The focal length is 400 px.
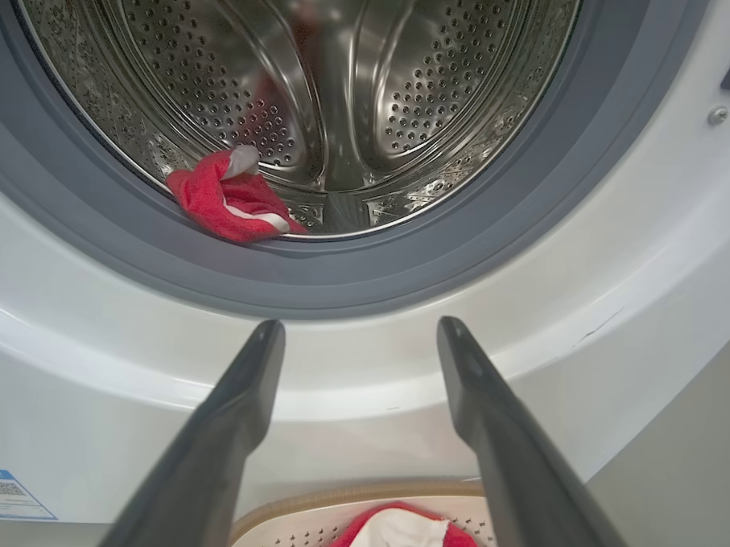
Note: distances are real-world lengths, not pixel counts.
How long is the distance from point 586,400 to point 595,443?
7.6 cm

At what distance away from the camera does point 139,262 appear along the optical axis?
0.21m

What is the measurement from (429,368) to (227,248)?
0.510ft

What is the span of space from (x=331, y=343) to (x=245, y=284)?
0.214 ft

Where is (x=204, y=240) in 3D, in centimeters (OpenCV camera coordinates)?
(-10.1, -2.1, 24.5)

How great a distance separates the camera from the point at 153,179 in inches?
9.78

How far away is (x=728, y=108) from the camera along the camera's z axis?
0.544 feet

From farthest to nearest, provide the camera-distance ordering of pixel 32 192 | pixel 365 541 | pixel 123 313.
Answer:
pixel 365 541 > pixel 123 313 > pixel 32 192

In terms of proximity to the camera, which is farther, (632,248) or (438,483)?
(438,483)

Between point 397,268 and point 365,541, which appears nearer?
point 397,268

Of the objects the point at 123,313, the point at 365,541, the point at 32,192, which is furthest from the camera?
the point at 365,541

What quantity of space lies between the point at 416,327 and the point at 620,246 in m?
0.12

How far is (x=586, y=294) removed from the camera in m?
0.23

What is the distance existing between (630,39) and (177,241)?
0.24m

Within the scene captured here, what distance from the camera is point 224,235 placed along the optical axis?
0.25 metres

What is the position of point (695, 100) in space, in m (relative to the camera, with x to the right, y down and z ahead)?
(0.142, -0.074, 0.164)

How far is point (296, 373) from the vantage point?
268 millimetres

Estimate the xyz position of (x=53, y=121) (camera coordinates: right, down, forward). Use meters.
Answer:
(-0.164, -0.080, 0.198)

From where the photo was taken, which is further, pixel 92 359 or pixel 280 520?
pixel 280 520

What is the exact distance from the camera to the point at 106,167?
0.22m

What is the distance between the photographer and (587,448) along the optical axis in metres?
0.33

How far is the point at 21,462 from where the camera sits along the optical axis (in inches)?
11.77

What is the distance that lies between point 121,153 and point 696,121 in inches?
12.08
